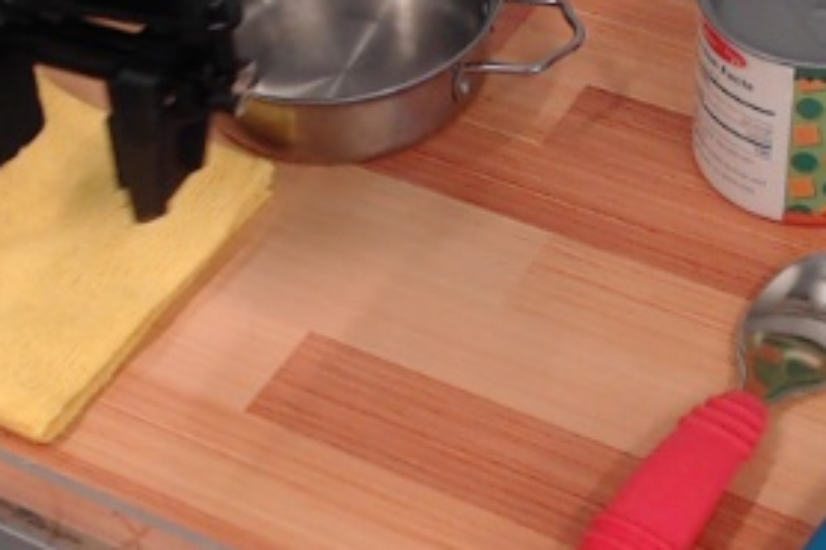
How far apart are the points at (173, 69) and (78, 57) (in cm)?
2.8
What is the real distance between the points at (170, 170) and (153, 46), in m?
0.035
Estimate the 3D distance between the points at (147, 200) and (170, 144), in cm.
2.4
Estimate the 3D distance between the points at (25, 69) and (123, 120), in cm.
5.7
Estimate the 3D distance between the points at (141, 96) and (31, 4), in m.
0.033
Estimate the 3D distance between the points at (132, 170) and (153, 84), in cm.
3.4
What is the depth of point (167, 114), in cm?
43.4
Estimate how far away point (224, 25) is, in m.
0.418
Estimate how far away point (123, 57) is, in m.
0.434
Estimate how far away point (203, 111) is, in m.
0.461
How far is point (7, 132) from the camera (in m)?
0.478
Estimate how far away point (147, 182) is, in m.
0.452
